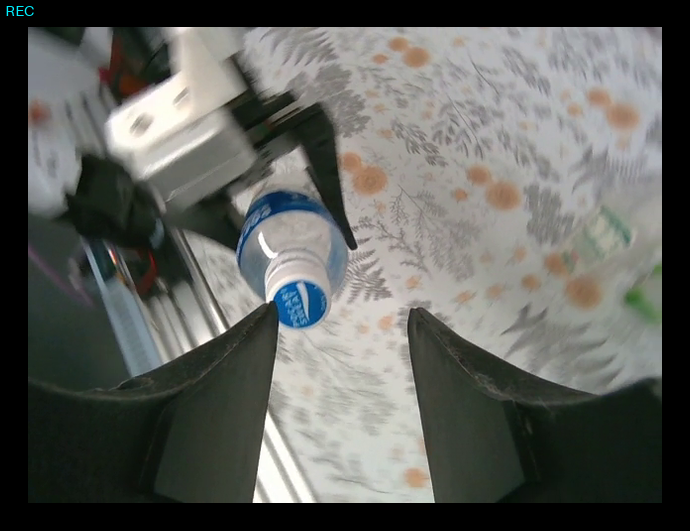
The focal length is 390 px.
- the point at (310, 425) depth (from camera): 0.434 m.
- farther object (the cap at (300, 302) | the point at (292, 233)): The point at (292, 233).
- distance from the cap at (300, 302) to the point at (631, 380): 0.407 m.
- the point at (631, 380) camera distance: 0.404 m.
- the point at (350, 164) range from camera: 0.540 m.
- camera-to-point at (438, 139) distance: 0.534 m.
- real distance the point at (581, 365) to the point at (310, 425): 0.301 m.
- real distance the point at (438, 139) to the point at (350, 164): 0.126 m.
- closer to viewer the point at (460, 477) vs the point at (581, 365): The point at (460, 477).
